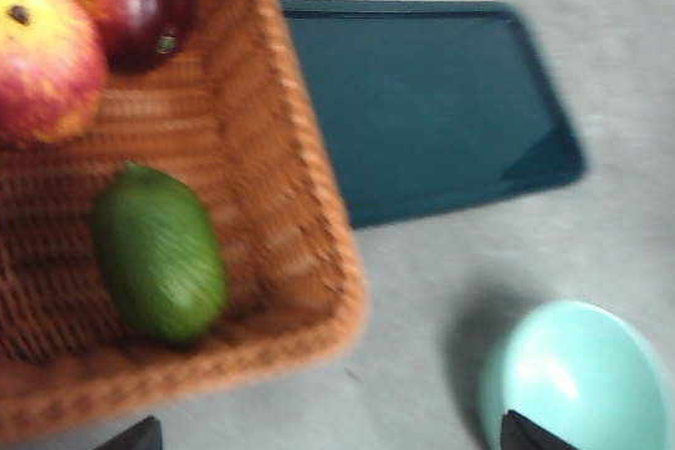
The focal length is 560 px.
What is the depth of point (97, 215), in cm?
25.3
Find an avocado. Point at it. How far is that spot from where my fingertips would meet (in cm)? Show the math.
Where the fingertips would meet: at (338, 429), depth: about 12.3 cm
Avocado: at (159, 252), depth: about 24.3 cm
Forward = object depth - fingertip depth = 24.3 - 12.3 = 12.0 cm
Right of the fingertips: about -7.6 cm
Down from the fingertips: about -4.7 cm
Straight-line distance = sqrt(forward^2 + right^2 + down^2) = sqrt(12.0^2 + (-7.6)^2 + (-4.7)^2) = 15.0 cm
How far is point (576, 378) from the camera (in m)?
0.384
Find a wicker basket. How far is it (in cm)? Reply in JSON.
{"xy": [298, 230], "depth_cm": 29.2}
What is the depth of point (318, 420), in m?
0.311
